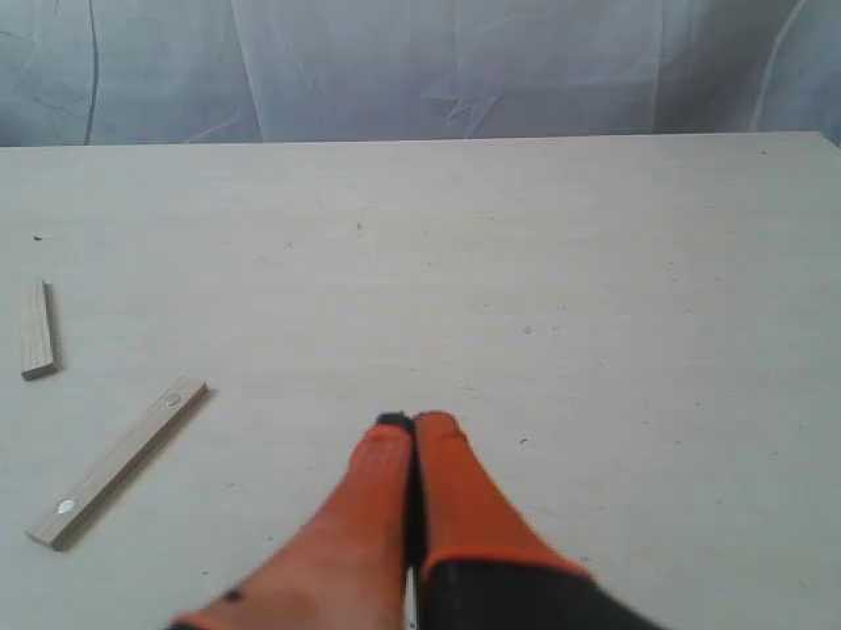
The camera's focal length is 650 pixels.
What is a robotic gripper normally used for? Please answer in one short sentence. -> A robotic gripper is normally used for grasping and moving objects.
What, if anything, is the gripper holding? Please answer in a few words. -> Nothing; it is empty.
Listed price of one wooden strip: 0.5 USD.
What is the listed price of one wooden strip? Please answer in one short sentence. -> The listed price of one wooden strip is 0.5 USD.
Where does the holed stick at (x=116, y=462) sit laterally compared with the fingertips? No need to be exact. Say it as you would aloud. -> Fifteen centimetres to the left
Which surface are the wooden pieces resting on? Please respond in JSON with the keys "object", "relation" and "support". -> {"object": "wooden pieces", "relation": "on", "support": "pale tabletop"}
